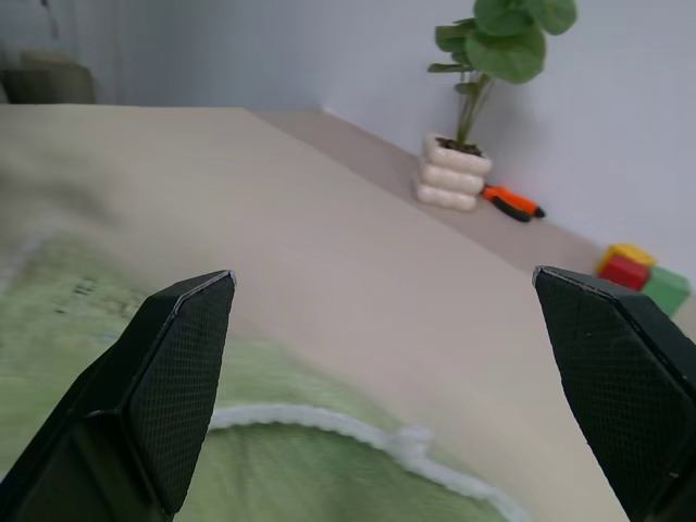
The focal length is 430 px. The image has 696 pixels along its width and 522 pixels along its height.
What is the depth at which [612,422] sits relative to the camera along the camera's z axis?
7.2cm

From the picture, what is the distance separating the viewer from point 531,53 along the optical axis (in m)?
0.48

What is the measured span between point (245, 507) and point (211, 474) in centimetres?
2.2

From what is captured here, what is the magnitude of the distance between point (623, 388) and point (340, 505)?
15.9cm

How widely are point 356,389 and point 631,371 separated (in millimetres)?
202

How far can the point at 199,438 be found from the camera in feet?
0.26

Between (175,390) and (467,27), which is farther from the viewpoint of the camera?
(467,27)

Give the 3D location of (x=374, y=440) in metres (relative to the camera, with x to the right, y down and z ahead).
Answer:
(0.016, 0.092, 0.217)

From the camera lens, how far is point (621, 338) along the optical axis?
7.0 centimetres

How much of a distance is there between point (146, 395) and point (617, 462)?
77 millimetres

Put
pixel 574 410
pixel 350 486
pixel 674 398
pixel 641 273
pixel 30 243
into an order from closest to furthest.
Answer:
pixel 674 398 < pixel 574 410 < pixel 350 486 < pixel 30 243 < pixel 641 273

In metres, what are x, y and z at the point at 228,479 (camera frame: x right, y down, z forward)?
(-0.052, 0.100, 0.193)

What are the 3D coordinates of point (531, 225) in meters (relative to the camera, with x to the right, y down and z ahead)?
(0.264, -0.049, 0.600)

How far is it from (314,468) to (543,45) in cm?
49.8

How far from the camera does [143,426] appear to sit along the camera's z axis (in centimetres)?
6.0

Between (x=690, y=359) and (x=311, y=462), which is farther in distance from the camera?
(x=311, y=462)

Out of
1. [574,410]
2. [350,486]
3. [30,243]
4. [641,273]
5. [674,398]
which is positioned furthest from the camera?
[641,273]

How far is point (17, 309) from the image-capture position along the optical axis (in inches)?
9.77

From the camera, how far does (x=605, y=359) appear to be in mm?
74

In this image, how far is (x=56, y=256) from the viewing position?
30.6 cm

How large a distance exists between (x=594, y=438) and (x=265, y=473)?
0.16m

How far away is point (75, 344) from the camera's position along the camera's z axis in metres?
0.24

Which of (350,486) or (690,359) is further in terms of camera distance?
(350,486)
